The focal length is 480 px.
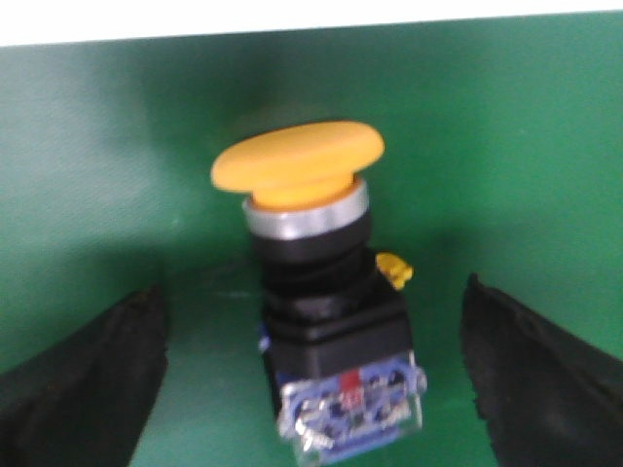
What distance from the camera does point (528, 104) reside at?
0.412 feet

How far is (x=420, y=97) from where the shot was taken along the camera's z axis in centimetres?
11.9

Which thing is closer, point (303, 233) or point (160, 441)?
point (303, 233)

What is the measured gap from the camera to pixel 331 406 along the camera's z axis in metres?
0.109

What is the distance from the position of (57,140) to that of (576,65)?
0.418 ft

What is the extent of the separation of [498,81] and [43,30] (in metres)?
0.106

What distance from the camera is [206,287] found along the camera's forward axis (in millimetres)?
121

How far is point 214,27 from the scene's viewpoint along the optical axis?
106mm

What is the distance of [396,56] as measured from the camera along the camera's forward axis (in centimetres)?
11.5

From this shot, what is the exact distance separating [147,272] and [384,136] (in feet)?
0.220

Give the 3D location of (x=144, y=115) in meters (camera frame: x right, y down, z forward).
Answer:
(-0.037, -0.022, 0.107)

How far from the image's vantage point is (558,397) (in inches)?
3.05

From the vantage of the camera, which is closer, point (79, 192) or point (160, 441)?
point (79, 192)

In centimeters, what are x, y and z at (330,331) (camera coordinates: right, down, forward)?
(0.4, 2.5, 10.2)

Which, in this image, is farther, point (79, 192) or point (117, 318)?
point (79, 192)

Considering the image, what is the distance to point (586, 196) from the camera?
137 millimetres

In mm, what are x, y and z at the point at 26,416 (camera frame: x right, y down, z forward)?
(-37, 27, 63)

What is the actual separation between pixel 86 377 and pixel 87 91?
0.199 ft

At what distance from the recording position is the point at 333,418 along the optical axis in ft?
0.359

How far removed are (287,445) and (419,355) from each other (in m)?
0.046

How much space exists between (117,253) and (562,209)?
0.394ft

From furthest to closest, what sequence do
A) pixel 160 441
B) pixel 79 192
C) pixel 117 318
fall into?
1. pixel 160 441
2. pixel 79 192
3. pixel 117 318

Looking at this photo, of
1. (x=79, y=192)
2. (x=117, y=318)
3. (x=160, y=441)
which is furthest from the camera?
(x=160, y=441)
